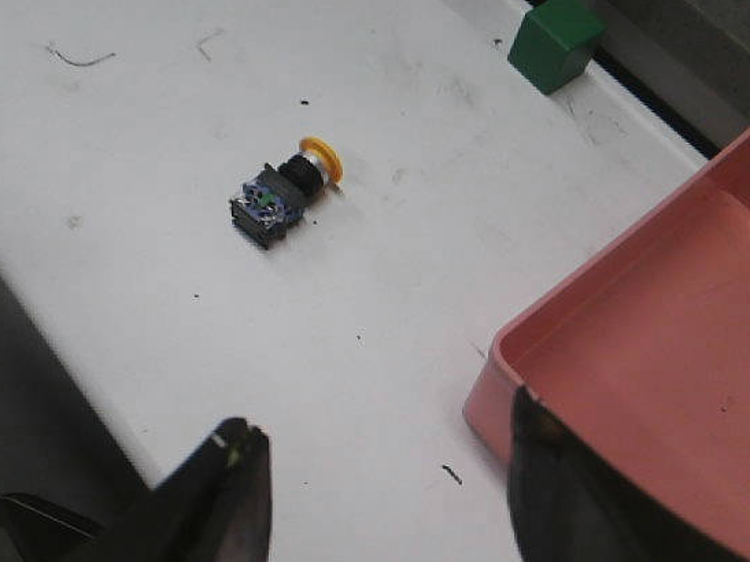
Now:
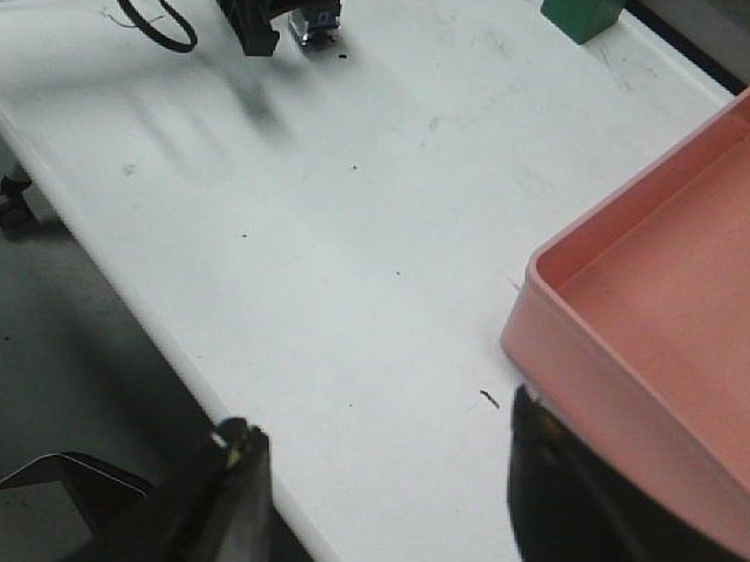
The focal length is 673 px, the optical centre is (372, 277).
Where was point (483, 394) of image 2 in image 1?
[445, 469]
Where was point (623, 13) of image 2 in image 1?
[590, 63]
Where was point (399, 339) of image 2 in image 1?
[358, 409]
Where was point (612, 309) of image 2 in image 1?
[578, 376]
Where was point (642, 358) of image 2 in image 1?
[608, 430]
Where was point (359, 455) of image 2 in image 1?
[312, 540]
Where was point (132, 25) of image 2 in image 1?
[81, 63]
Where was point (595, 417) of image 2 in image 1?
hidden
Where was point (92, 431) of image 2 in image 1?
[40, 468]
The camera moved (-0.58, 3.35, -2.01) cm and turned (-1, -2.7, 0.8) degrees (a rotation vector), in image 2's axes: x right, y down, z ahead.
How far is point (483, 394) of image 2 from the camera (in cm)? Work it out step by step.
Same point in image 1: (445, 469)
Lens distortion: small
Corrected for the turn = (445, 469) rotated by (1, 2.7, -0.8) degrees = (479, 456)
Shift in y = 456 - 394 = 62 px
Pixels from centre = 456 - 277 = 179 px
Depth = (focal length × move down - pixels from centre × move ahead) / shift = (673 × 3.35 - 179 × (-2.01)) / 62 = (2254.55 - (-359.79)) / 62 = 2614.34 / 62 = 42.2 cm
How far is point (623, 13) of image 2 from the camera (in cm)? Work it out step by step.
Same point in image 1: (590, 63)
Lens distortion: small
Corrected for the turn = (590, 63) rotated by (1, 2.7, -0.8) degrees = (624, 43)
Shift in y = 43 - 13 = 30 px
Pixels from centre = 43 - 277 = -234 px
Depth = (focal length × move down - pixels from centre × move ahead) / shift = (673 × 3.35 - (-234) × (-2.01)) / 30 = (2254.55 - 470.34) / 30 = 1784.21 / 30 = 59.5 cm
